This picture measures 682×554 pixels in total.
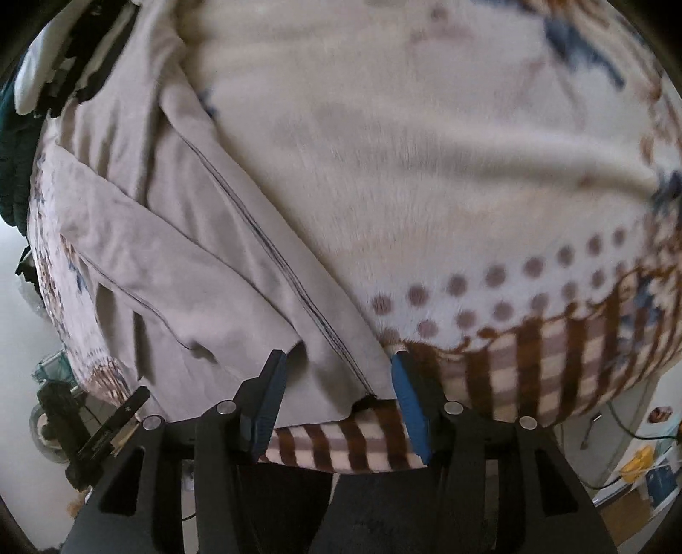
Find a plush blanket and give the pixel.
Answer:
(426, 149)

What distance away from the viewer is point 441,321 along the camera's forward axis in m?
0.111

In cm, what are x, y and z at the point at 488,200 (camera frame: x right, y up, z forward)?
(5.8, 3.4, 8.8)

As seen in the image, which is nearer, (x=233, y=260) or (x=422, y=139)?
(x=422, y=139)

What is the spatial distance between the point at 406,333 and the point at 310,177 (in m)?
0.081

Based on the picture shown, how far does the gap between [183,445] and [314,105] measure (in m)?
0.137

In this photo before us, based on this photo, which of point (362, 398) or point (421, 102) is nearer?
point (421, 102)

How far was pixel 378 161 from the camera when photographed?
0.313 feet

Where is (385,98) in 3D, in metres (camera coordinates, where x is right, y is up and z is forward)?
(0.018, 0.076, 0.085)

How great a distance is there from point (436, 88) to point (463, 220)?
0.182 feet

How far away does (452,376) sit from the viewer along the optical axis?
116 millimetres

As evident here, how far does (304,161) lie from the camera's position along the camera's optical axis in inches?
4.10

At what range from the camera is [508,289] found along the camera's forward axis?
9.6 cm

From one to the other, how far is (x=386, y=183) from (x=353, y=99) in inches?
1.54

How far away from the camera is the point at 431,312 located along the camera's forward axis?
11.1 cm

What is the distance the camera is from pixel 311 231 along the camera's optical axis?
4.50 inches

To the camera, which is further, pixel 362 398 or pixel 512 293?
pixel 362 398

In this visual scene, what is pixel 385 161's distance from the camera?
9.5 centimetres
